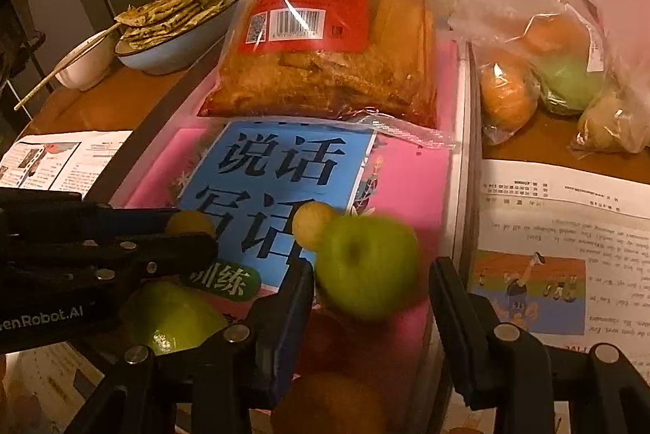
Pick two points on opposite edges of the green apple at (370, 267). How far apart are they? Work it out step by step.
Real size ≈ 4.2 cm
Edges: (368, 322), (373, 215)
Size in the image = √((373 - 368)² + (322 - 215)²) = 107 px
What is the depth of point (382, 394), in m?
0.115
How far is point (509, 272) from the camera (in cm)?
15.5
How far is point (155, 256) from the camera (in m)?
0.116
